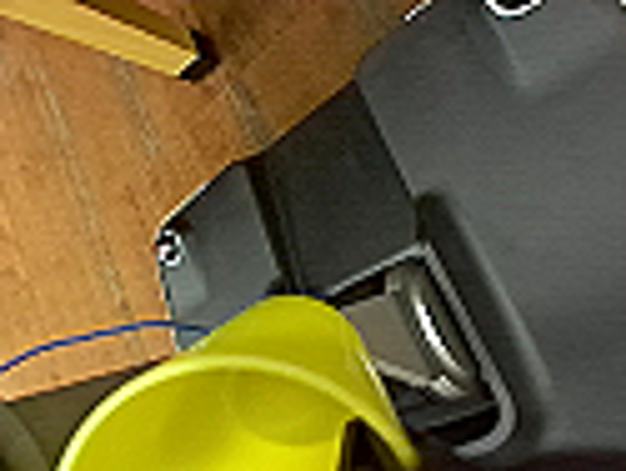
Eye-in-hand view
The spot at pixel (403, 157): more than 700 millimetres from the lens or not? Format: JSON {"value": false}
Which is closest to the camera between the spot at pixel (378, 323) and the spot at pixel (242, 232)? Format: JSON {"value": "spot at pixel (378, 323)"}
Say the depth of the spot at pixel (182, 152). (in millimetres) Roughly is fine. Format: JSON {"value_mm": 1053}
